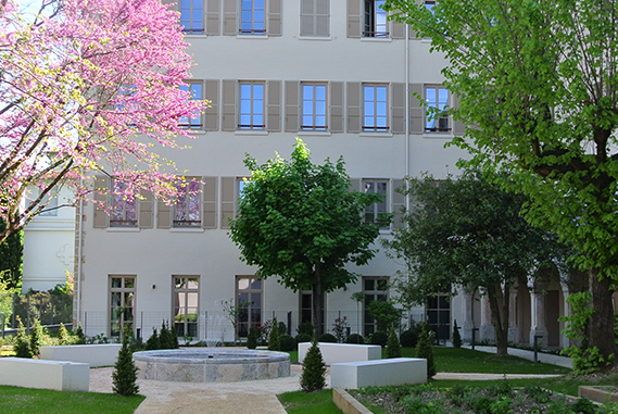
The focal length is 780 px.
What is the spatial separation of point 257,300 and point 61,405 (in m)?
19.2

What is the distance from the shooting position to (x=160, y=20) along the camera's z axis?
2214cm

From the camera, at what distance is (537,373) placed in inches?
730

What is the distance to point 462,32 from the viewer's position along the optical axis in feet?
47.3

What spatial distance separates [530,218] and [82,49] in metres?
11.5

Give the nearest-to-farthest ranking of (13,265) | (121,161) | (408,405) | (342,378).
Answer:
1. (408,405)
2. (342,378)
3. (121,161)
4. (13,265)

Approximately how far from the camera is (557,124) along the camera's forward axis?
1311 cm

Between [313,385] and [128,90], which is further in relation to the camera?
[128,90]

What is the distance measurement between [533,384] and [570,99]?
493 cm

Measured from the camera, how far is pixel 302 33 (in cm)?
3218

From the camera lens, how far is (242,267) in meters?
31.1

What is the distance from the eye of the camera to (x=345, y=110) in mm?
31861

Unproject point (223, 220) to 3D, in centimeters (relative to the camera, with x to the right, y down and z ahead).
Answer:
(-343, 53, 3122)

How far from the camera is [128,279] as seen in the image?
102 feet

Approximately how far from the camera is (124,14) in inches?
838

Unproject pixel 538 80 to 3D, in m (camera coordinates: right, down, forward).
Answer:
(3.74, -2.05, 12.83)

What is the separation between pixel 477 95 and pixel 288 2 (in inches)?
799

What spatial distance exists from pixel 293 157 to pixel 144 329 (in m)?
9.22

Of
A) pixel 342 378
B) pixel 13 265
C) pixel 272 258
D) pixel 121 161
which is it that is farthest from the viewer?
pixel 13 265

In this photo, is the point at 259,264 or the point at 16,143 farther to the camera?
the point at 259,264

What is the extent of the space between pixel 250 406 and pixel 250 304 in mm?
18384

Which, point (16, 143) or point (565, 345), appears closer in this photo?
point (16, 143)

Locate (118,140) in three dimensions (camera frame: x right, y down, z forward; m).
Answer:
(-4.87, -1.69, 20.15)
